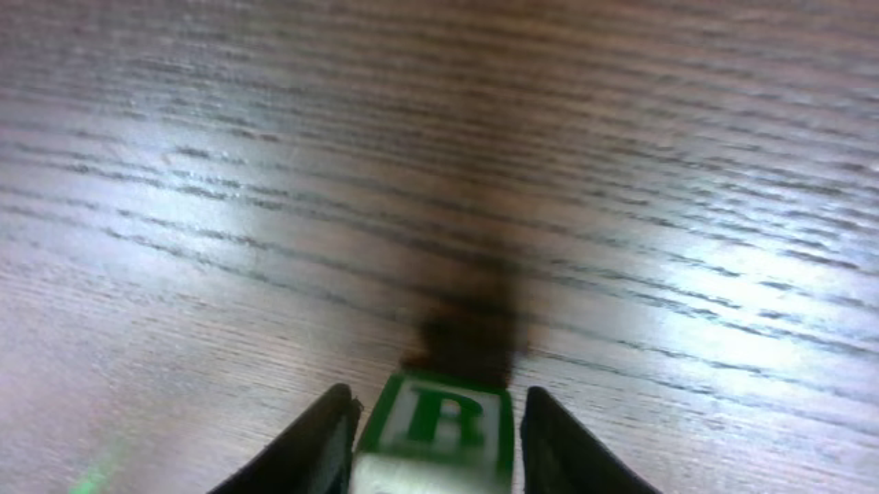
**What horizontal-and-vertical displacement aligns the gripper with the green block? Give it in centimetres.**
right by 0.0 centimetres, down by 0.1 centimetres

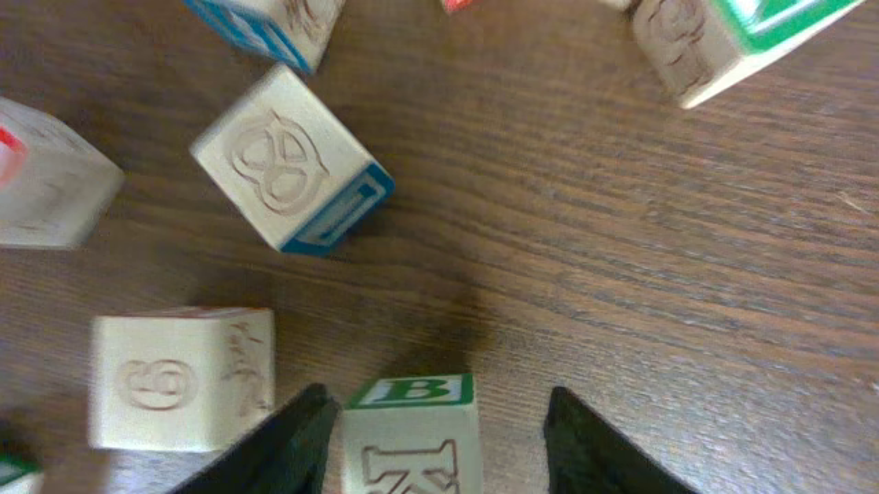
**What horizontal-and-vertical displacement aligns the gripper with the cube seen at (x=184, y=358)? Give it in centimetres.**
left by 5.7 centimetres, up by 0.6 centimetres

